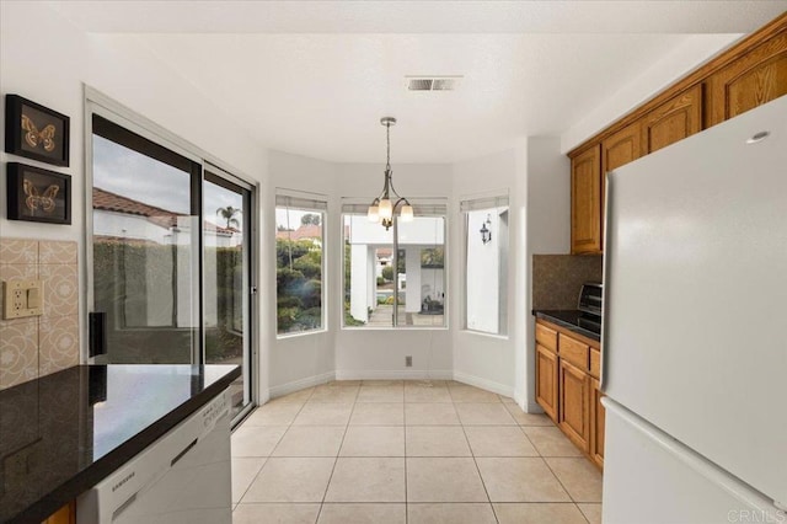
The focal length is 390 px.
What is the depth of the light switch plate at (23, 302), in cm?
130.5
